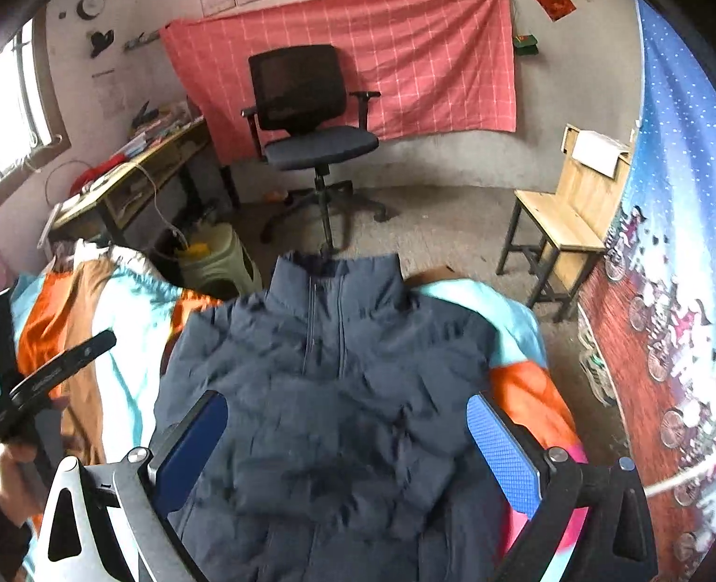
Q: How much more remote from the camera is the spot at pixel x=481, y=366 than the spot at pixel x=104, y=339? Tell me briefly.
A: 7.5 inches, approximately.
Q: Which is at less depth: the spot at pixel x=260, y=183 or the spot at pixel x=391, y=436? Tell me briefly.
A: the spot at pixel x=391, y=436
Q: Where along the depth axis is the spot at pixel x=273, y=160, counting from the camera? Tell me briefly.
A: 41.5 inches or so.
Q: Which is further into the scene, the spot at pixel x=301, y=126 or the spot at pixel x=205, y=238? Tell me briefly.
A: The spot at pixel x=301, y=126, it's more distant.
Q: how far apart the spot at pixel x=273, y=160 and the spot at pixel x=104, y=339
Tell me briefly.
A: I'd say 41.5 inches.
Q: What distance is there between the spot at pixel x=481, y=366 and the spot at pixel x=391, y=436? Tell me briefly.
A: Roughly 6.2 inches.
